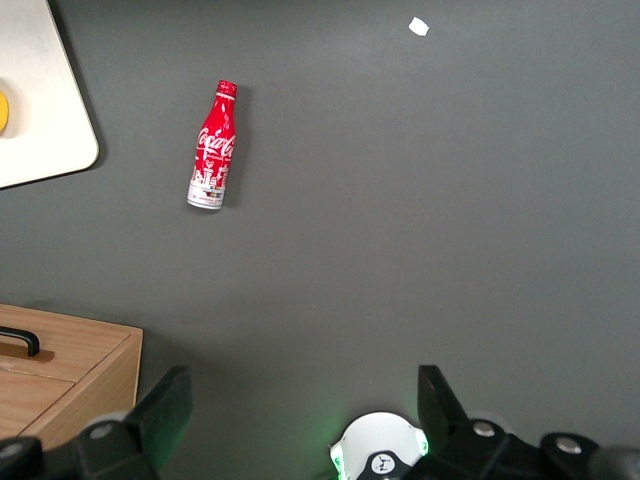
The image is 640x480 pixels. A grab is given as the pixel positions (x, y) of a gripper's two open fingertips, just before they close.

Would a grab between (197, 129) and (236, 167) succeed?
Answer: Yes

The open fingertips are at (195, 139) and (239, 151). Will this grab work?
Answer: Yes

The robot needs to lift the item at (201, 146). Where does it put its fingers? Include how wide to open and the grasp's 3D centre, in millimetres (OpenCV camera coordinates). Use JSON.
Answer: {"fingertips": [[194, 140], [240, 151]], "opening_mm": 71, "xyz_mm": [-165, -146, 594]}

